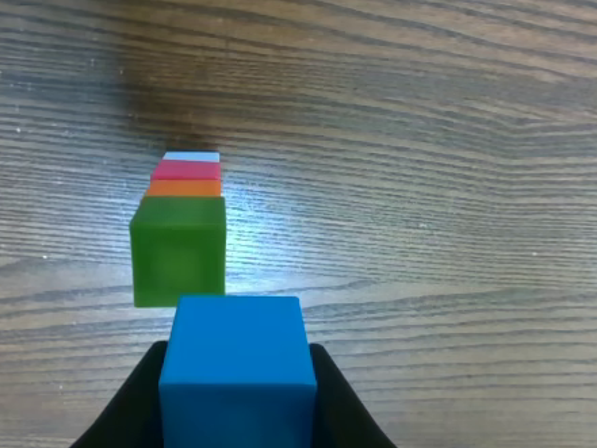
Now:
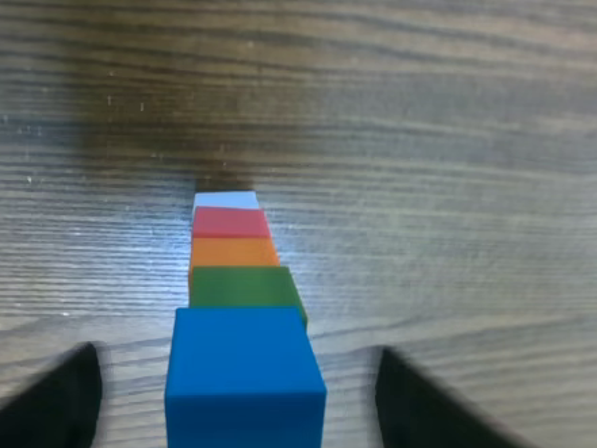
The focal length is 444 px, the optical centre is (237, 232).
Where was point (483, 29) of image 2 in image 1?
[426, 19]
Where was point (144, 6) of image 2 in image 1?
out of view
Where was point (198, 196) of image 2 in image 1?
[167, 154]
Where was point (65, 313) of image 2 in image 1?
[44, 256]
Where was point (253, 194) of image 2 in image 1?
[217, 155]
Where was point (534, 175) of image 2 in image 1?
[469, 155]
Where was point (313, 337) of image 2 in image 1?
[267, 293]
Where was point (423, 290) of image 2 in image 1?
[368, 255]
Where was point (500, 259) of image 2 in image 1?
[438, 230]
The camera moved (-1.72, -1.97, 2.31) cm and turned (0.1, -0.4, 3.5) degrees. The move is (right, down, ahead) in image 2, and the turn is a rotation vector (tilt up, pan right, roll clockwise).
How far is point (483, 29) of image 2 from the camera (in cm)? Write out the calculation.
Match in image 1: (426, 19)
Lens distortion: small
With the camera's turn undone = (426, 19) rotated by (-0.1, 0.4, -3.5) degrees = (416, 8)
Disparity in x = 416 - 483 = -67 px
Pixels from centre = 416 - 237 = 179 px
Depth = (focal length * move right - pixels from centre * move ahead) / disparity = (444 * (-1.72) - 179 * 2.31) / (-67) = (-763.68 - 413.49) / (-67) = -1177.17 / (-67) = 17.6 cm
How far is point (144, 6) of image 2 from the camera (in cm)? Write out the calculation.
Match in image 1: out of view, so can't triangulate
Depth by eye ~ 16.6 cm
